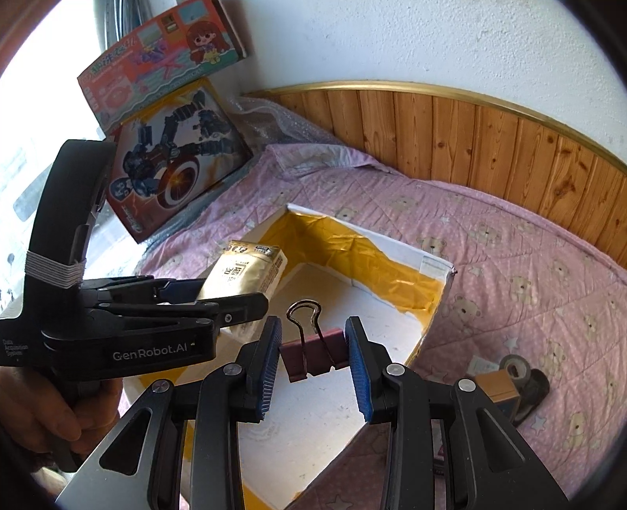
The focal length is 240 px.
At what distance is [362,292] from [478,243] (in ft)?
0.776

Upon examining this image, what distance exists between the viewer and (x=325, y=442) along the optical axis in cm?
21.0

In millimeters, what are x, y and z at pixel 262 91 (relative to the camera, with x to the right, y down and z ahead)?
(-163, -533, 649)

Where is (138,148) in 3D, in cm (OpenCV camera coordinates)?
(-48.5, -29.9, 49.9)

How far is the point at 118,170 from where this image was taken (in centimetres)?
48.1

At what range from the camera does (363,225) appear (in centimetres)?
44.7

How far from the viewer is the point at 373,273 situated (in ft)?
0.990

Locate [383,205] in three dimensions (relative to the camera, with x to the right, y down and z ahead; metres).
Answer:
(0.142, -0.101, 0.474)

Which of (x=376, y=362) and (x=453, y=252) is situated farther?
(x=453, y=252)

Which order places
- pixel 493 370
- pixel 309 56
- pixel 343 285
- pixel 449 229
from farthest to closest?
1. pixel 309 56
2. pixel 449 229
3. pixel 343 285
4. pixel 493 370

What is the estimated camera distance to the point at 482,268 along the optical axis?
32.7 centimetres

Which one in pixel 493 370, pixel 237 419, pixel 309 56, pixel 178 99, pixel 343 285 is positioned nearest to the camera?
pixel 237 419

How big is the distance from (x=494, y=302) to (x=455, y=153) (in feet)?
1.066

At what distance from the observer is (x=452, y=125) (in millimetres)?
389

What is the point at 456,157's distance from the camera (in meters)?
0.433

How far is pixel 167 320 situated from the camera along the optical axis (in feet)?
0.300

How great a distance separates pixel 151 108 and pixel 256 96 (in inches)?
13.81

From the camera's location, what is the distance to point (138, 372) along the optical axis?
72 mm

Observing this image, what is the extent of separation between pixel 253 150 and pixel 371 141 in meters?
0.368

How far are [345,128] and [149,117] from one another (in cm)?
55.9

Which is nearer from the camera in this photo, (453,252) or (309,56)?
(453,252)

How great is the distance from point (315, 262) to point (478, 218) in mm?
338

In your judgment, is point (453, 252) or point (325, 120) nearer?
point (453, 252)
